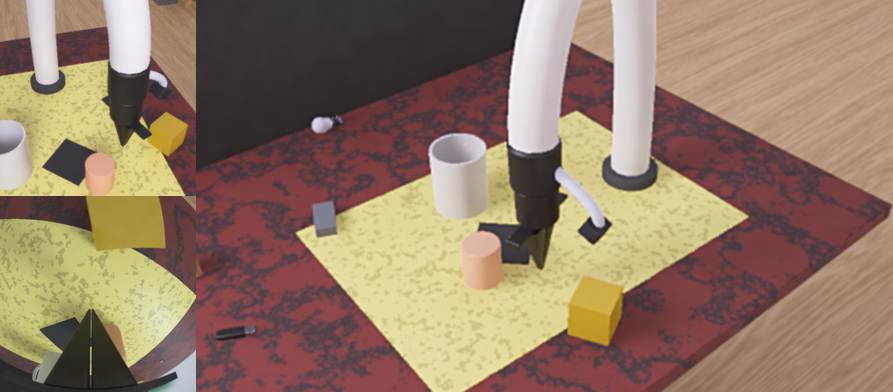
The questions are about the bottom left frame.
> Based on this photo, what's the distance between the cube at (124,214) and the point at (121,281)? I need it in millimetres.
It comes to 89mm.
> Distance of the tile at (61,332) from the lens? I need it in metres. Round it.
I'd estimate 0.17m.
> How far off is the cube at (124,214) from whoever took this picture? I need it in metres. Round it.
Its depth is about 0.05m.
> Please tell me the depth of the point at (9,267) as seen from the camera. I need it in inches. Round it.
It's about 4in away.
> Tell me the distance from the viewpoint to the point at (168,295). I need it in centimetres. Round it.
Maybe 15cm.
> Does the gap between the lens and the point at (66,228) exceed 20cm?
Nope
